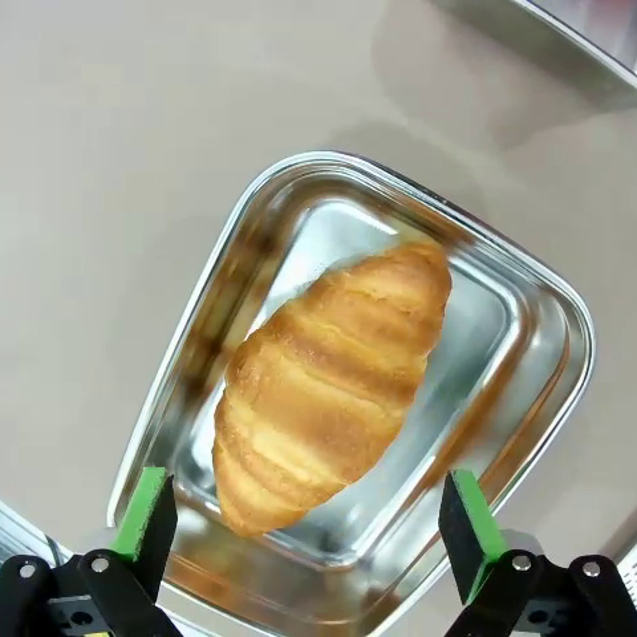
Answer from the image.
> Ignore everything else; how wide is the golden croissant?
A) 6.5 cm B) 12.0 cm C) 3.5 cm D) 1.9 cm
A
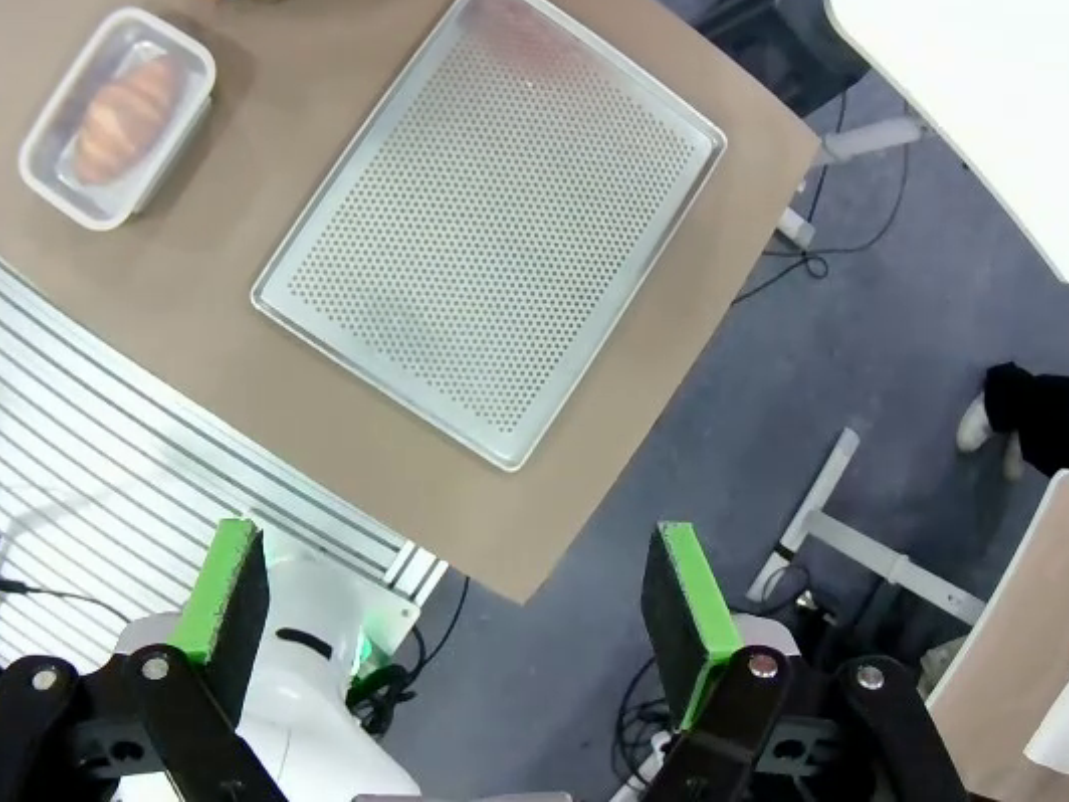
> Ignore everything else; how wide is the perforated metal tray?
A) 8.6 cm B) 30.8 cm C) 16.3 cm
B
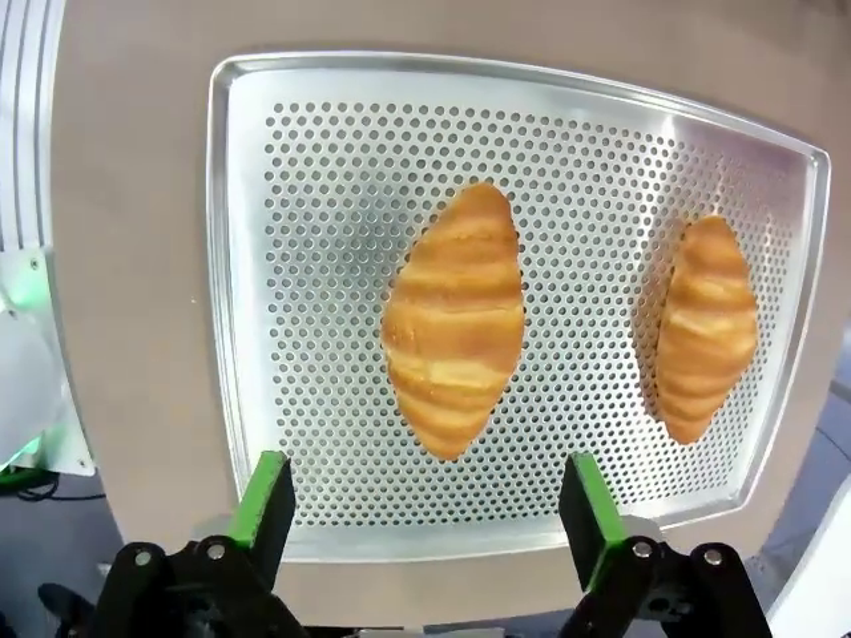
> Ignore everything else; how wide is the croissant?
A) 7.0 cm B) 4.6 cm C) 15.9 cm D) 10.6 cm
A
